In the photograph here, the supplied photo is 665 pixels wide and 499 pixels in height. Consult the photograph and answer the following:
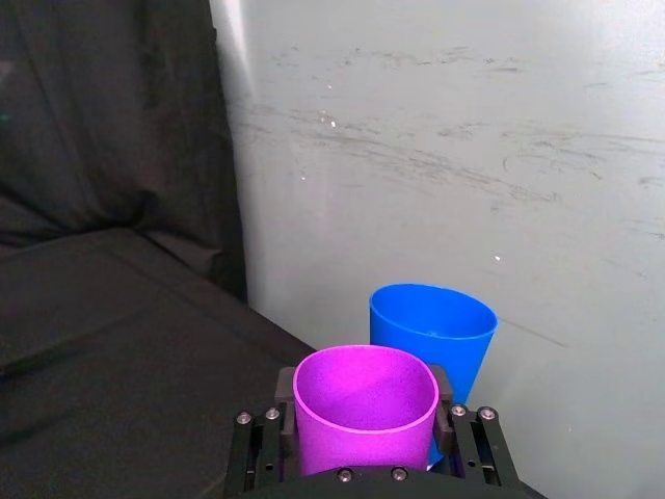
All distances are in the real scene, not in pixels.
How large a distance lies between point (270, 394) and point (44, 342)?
277 millimetres

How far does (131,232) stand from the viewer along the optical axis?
0.736 m

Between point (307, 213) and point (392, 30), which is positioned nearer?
point (392, 30)

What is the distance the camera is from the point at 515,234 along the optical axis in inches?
20.50

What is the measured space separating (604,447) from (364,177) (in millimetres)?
507

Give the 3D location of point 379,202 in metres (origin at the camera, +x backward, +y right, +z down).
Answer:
(-0.673, 0.079, -0.079)

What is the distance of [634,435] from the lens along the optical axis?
49.5 centimetres

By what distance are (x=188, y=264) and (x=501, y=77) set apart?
607mm

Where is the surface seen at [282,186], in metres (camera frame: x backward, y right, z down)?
(-0.858, -0.104, -0.133)

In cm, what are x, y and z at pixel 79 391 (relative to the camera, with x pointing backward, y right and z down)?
(-39.4, -24.5, 13.7)

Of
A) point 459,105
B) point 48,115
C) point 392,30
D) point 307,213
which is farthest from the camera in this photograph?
point 307,213

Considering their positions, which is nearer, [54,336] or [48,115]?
[54,336]

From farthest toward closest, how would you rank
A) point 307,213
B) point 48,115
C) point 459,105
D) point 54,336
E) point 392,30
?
point 307,213 → point 48,115 → point 392,30 → point 459,105 → point 54,336

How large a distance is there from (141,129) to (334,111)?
312 millimetres

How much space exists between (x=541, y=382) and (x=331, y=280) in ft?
1.358

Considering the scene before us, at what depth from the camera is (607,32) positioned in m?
0.390

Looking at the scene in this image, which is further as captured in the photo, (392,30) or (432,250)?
(432,250)

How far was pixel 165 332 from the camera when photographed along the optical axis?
1.570 ft

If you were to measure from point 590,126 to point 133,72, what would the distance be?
2.039 ft

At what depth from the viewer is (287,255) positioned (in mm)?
922

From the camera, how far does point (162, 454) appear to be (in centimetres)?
33.3

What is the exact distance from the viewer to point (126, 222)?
2.422 feet

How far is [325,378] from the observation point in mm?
164
